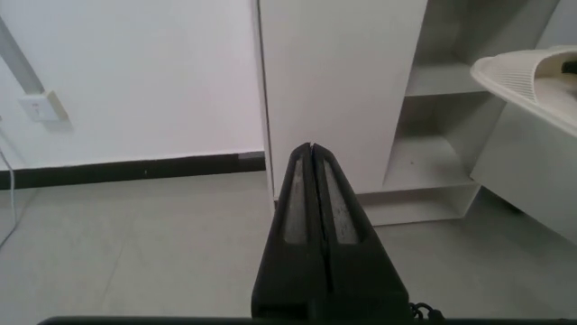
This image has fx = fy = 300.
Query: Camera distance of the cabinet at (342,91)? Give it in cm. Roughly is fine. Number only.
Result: 42
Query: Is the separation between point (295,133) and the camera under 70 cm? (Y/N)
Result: Y.
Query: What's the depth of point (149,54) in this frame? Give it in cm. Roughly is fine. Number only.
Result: 58
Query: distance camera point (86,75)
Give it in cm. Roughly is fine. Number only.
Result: 59
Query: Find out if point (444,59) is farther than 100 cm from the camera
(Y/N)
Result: N.
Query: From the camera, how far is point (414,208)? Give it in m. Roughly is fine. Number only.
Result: 0.65
